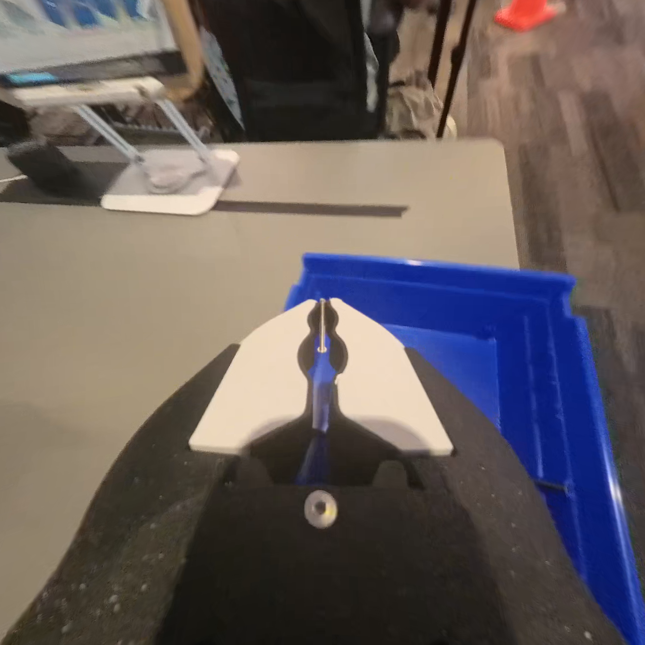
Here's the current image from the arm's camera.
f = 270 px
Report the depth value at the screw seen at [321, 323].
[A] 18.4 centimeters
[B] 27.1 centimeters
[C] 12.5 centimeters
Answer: C
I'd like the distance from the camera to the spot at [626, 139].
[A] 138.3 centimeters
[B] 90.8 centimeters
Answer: A
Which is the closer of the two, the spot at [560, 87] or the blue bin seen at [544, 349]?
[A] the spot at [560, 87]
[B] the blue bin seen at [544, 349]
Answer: B
